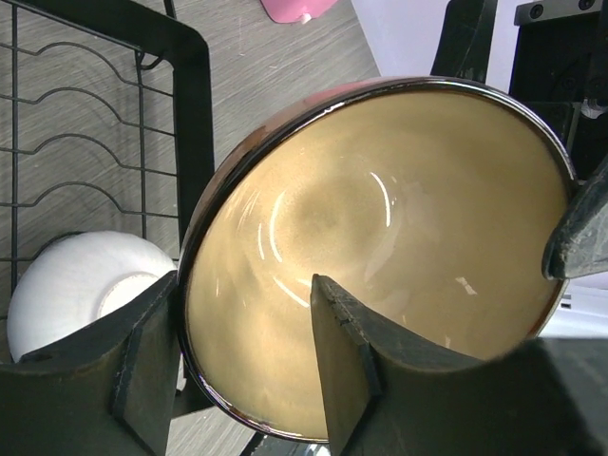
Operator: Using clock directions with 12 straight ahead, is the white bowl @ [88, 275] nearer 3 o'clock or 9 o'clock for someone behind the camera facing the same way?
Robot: 9 o'clock
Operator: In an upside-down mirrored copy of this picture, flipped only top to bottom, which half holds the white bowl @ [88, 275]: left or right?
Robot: left
